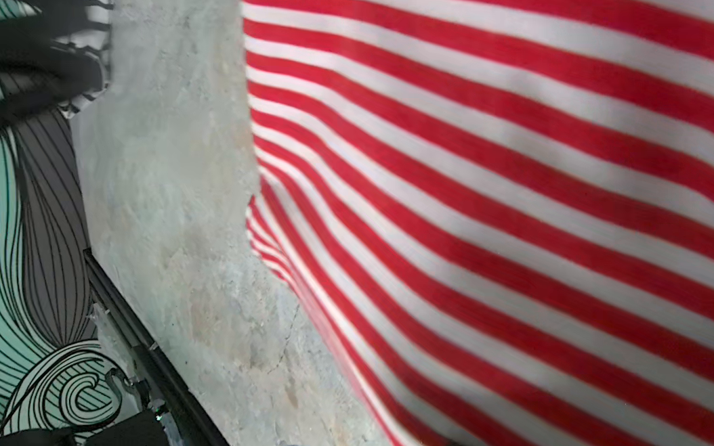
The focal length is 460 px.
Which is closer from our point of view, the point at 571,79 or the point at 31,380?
the point at 571,79

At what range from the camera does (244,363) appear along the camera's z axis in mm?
271

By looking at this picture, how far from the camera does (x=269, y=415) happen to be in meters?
0.259

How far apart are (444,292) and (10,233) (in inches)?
24.32

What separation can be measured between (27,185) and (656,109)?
0.638 metres

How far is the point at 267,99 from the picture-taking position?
132mm

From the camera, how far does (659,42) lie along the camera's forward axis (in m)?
0.062

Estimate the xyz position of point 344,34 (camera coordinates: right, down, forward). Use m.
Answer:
(-0.003, -0.040, 0.102)

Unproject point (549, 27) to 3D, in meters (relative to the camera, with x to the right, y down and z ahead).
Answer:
(0.030, -0.029, 0.071)

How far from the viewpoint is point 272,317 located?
9.12 inches

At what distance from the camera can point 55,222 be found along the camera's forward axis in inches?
22.20

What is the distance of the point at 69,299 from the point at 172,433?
0.327 metres

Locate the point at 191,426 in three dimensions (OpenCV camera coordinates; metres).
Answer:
(-0.129, 0.149, 0.361)

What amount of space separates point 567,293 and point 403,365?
4.0cm

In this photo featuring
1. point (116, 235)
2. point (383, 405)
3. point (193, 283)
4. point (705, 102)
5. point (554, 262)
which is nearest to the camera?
point (705, 102)

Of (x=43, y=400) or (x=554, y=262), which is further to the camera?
(x=43, y=400)

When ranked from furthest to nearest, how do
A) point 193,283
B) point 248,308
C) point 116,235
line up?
point 116,235, point 193,283, point 248,308

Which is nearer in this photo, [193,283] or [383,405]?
[383,405]

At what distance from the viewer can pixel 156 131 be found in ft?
1.018

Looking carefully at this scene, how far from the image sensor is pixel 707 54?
60mm

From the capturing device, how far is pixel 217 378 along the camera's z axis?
1.019 feet

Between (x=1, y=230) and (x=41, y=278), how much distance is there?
0.236 ft

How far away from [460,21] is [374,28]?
2.1cm
